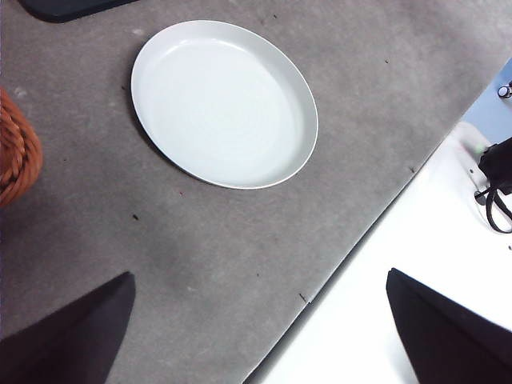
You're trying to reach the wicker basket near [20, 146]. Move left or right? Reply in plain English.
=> To reach the wicker basket near [20, 146], the hand has to go left.
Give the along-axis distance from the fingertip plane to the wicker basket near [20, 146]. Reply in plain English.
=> The fingertips would come level with the wicker basket near [20, 146] after a forward move of 4.3 inches.
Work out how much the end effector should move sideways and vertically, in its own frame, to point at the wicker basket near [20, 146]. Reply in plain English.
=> The in-plane displacement from the gripper axis to the wicker basket near [20, 146] amounts to 5.7 inches to the left and 0.8 inches up.
